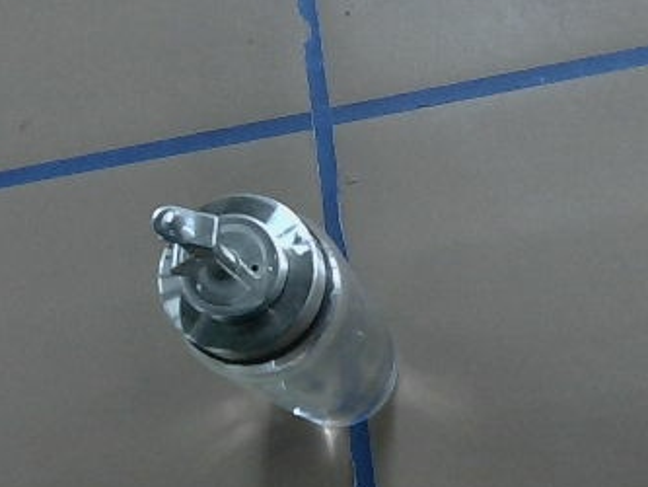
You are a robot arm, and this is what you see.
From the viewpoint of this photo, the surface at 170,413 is 44.1 centimeters away.
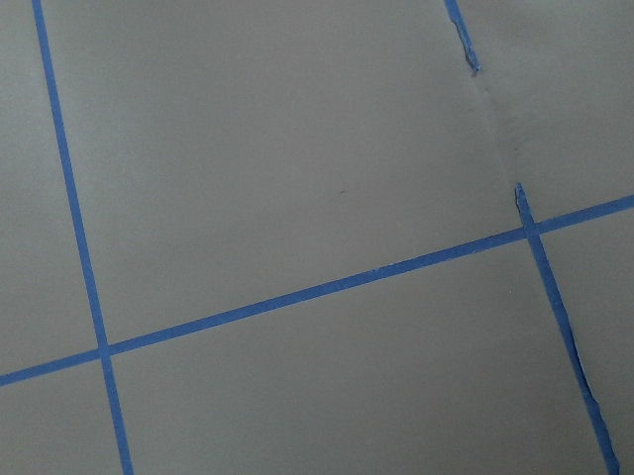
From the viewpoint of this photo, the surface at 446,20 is 41.9 centimeters away.
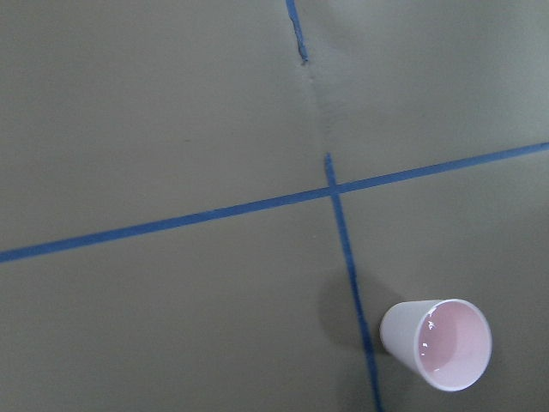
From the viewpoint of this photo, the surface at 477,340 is 37.7 centimeters away.
